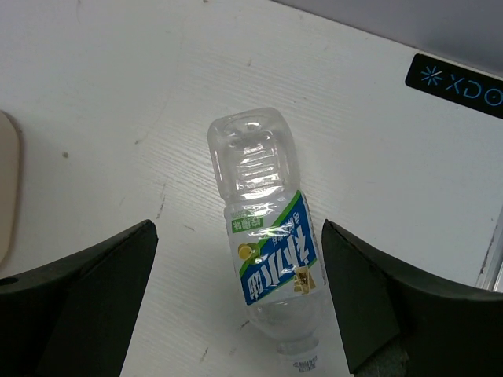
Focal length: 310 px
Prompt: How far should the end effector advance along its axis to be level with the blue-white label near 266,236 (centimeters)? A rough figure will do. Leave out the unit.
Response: 3

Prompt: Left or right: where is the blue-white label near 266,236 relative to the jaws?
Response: right

